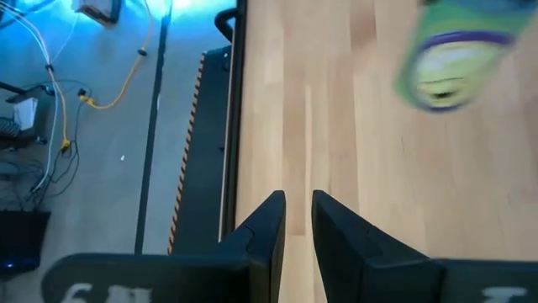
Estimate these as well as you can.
Question: Must the jaws be moved left so they line up with the green-labelled can @ (445, 66)? True or false?
Answer: false

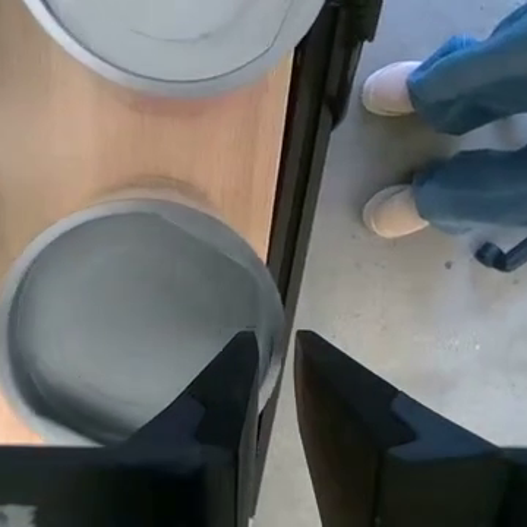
Question: Must the jaws be moved left so they line up with the grey-topped can @ (132, 316)? True or false?
Answer: true

